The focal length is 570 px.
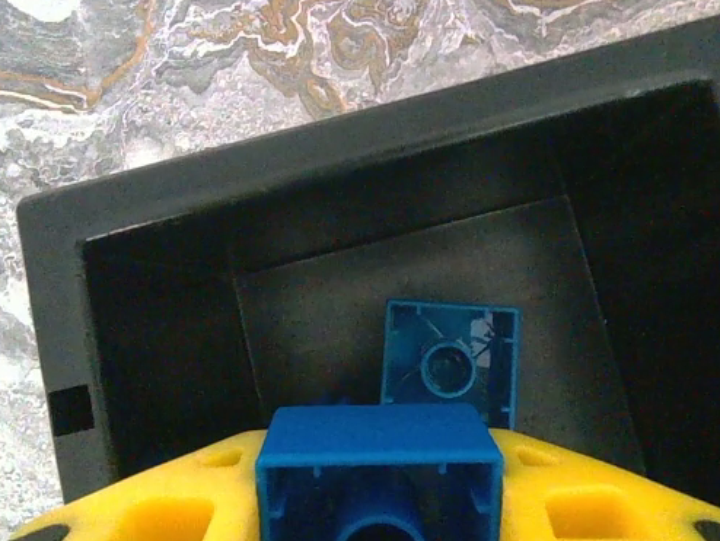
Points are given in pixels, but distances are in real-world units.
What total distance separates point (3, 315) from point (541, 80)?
0.167 metres

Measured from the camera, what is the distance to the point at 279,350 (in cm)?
16.3

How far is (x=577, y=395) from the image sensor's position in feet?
0.510

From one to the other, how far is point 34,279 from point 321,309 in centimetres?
8.3

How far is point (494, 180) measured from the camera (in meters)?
0.121

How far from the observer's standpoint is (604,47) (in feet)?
0.283

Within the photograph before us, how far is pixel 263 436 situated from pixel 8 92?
15.5 centimetres

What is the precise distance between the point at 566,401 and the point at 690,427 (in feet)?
0.123

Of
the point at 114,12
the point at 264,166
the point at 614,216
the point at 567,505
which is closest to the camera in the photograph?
the point at 567,505

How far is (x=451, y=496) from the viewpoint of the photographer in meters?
0.083

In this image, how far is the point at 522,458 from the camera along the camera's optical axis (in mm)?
79

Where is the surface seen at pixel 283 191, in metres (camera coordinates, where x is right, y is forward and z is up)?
(-0.012, 0.090, 0.012)

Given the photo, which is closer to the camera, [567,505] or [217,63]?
[567,505]

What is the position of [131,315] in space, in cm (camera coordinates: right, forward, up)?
(-4.1, 10.4, -0.8)

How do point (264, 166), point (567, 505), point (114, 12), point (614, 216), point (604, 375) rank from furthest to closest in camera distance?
point (114, 12) → point (604, 375) → point (614, 216) → point (264, 166) → point (567, 505)

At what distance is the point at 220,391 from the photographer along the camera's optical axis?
0.453 ft

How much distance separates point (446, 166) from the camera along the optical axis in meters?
0.100

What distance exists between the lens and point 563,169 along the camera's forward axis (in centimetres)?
12.5

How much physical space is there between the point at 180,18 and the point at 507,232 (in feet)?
0.394

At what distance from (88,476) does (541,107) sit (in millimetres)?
90

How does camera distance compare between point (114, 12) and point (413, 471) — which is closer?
point (413, 471)

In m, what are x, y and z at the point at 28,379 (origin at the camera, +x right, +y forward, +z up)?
(-0.099, 0.171, -0.032)

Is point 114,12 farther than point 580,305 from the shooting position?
Yes
